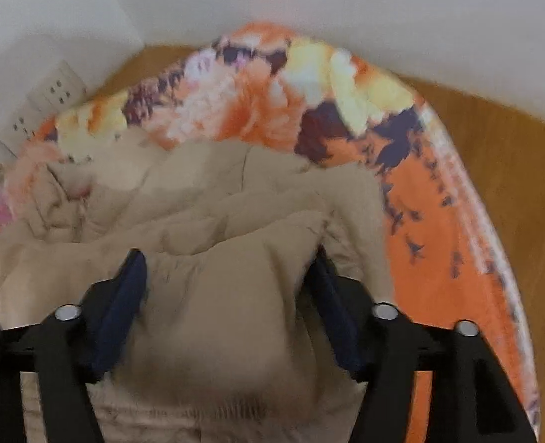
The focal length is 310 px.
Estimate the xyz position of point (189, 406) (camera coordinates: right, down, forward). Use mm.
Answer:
(-27, 70, 96)

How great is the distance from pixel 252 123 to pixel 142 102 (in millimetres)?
158

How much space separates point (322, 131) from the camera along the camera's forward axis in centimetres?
24.0

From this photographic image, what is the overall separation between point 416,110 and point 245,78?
0.560ft

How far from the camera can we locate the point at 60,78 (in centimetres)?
38.6

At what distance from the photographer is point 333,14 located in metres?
0.242

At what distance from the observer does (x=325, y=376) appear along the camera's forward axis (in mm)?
105

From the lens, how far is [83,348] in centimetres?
6.2

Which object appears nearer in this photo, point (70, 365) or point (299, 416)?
point (70, 365)

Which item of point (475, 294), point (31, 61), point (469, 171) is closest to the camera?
point (475, 294)

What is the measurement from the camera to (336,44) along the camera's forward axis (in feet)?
0.899

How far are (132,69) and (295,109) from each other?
1.193 feet

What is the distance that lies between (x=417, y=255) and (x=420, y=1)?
7.73 inches

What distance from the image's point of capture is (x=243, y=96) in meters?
0.280

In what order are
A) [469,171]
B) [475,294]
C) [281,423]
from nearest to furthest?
[281,423], [475,294], [469,171]

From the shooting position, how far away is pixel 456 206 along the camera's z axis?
0.619 ft

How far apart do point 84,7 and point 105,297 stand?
1.728ft

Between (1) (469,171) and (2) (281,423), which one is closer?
(2) (281,423)

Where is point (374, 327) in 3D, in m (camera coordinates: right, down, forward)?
(0.028, 0.029, 0.078)

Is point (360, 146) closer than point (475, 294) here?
No

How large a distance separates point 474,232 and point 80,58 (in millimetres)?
590

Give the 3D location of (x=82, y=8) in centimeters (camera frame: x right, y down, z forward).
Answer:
(-30.7, -35.0, 34.2)

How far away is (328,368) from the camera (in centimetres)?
10.6
